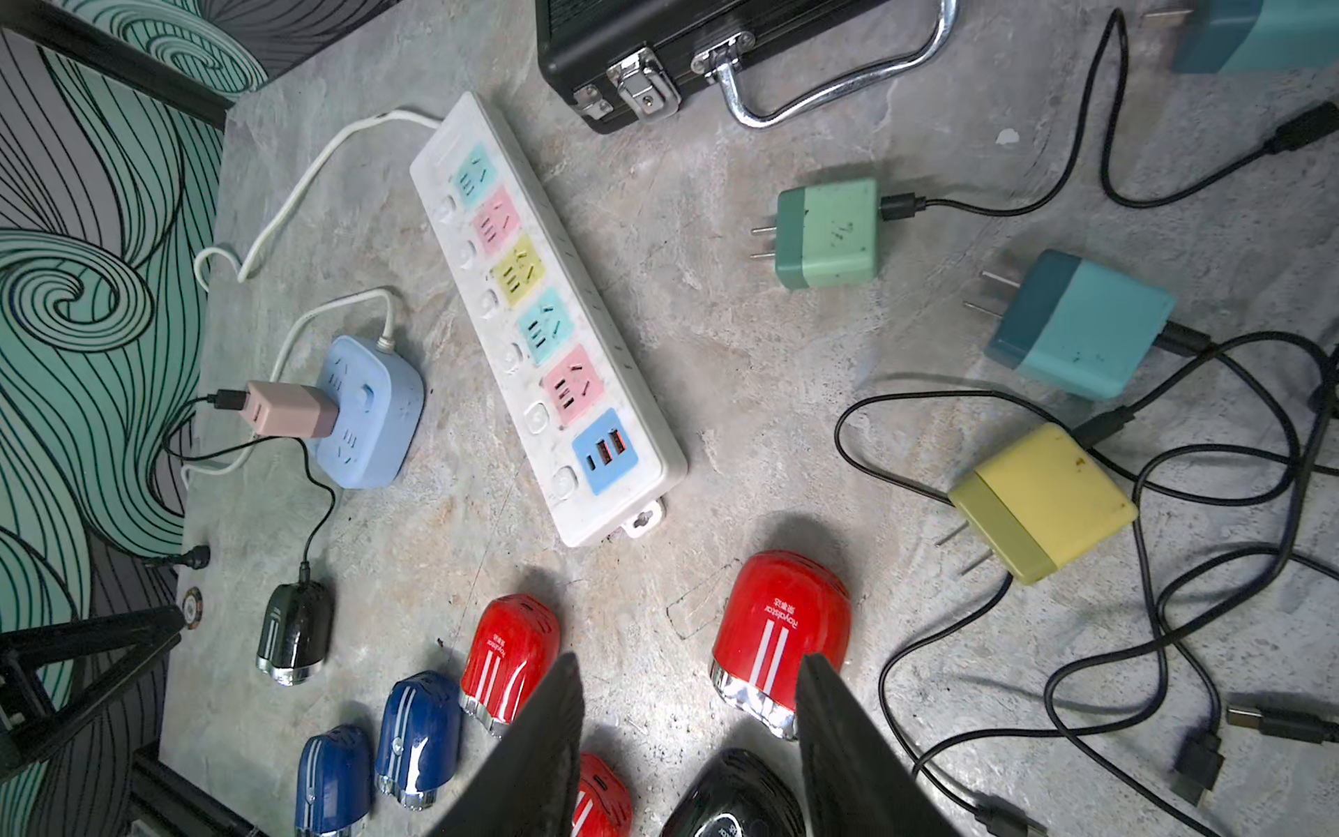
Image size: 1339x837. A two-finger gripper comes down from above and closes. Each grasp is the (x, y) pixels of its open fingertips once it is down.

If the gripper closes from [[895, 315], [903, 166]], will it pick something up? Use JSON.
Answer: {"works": true}

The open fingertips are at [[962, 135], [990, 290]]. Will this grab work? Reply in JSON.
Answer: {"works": false, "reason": "slips"}

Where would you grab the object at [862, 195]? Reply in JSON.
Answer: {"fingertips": [[772, 250], [963, 216]]}

